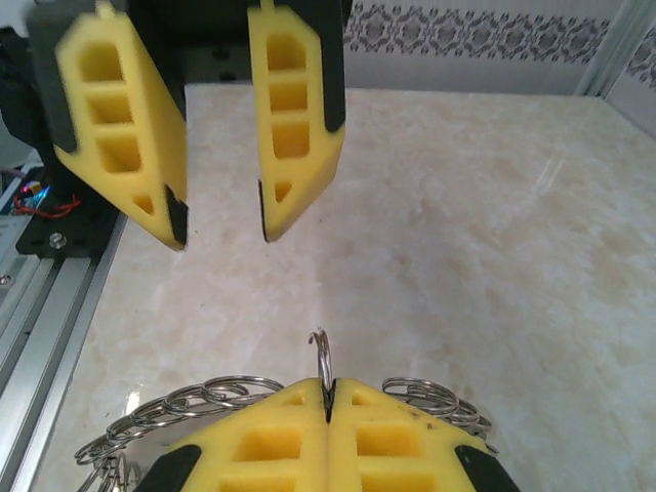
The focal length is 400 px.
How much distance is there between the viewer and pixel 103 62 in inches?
4.25

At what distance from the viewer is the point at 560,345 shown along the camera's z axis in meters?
0.327

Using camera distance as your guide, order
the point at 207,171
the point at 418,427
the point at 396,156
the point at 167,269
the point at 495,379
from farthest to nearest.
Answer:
1. the point at 396,156
2. the point at 207,171
3. the point at 167,269
4. the point at 495,379
5. the point at 418,427

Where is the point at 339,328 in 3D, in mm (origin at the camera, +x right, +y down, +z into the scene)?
(9, 62, 322)

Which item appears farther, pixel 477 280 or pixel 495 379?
pixel 477 280

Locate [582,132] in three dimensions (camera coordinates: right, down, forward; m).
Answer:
(0.378, -0.175, 0.593)

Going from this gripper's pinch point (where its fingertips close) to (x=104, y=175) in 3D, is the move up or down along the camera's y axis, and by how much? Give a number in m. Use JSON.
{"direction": "up", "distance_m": 0.056}

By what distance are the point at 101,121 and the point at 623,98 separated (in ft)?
2.758

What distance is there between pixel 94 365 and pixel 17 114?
0.204 metres

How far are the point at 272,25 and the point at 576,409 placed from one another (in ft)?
1.051

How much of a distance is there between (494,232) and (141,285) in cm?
34.3

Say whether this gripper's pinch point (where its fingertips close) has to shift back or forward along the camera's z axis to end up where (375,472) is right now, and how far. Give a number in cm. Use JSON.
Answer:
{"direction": "back", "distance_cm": 3.6}

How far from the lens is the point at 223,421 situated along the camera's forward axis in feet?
0.235

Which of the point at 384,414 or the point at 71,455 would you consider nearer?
the point at 384,414

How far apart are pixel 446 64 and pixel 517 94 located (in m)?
0.129

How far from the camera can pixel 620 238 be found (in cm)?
42.9

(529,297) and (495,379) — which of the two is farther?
(529,297)

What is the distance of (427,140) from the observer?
53.8cm

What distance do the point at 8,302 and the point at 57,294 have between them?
0.034m

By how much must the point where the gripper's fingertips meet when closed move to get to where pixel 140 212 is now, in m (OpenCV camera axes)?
(-0.053, -0.046, 0.020)

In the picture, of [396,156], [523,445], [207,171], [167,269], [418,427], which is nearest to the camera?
[418,427]

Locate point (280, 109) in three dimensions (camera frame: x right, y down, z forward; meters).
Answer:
(-0.014, -0.041, 0.118)

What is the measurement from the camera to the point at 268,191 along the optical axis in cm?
11.5

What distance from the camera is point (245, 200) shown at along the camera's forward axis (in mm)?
422

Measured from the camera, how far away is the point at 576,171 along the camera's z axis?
51.6 centimetres

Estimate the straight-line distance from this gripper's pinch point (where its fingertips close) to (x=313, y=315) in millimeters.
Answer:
237

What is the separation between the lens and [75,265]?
34.6cm
